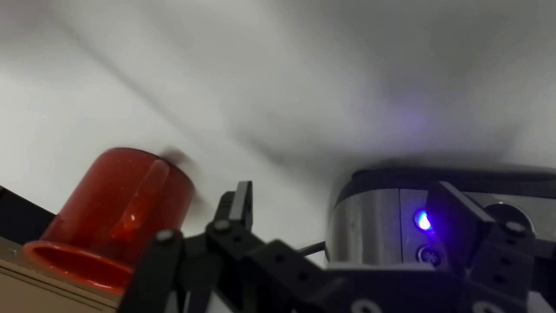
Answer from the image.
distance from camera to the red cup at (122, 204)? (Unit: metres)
0.206 metres
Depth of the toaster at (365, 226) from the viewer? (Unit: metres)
0.172 metres
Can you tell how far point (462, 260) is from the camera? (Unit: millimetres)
131 millimetres
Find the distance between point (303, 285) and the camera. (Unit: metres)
0.082 metres
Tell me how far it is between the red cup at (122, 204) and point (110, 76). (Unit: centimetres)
8.0 centimetres
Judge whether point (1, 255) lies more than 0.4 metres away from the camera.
yes
